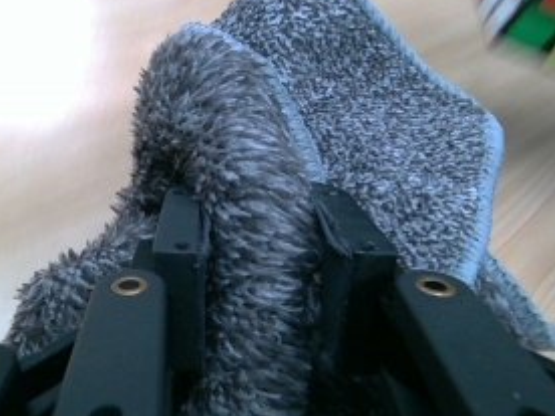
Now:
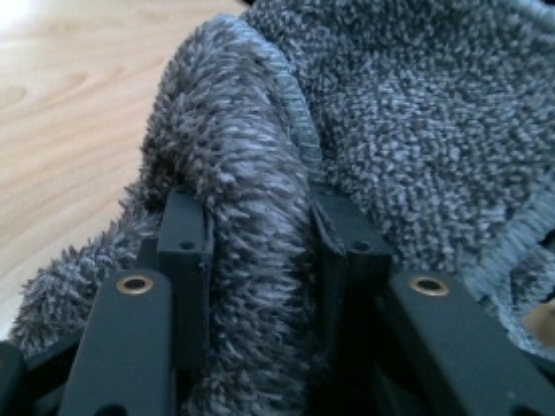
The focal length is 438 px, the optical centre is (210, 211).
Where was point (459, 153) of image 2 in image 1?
moved
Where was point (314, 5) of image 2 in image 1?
moved
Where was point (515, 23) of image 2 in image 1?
moved
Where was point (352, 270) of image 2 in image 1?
on the gripper
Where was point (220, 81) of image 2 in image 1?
moved
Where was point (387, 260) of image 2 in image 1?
on the gripper
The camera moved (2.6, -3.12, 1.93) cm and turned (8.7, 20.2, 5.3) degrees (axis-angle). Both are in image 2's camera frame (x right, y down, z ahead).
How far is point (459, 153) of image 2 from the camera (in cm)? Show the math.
Match in image 1: it moved, so can't triangulate
Depth by eye ≈ 9.5 cm
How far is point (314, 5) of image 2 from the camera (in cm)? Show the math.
Match in image 1: it moved, so can't triangulate
Depth by eye ≈ 12.1 cm
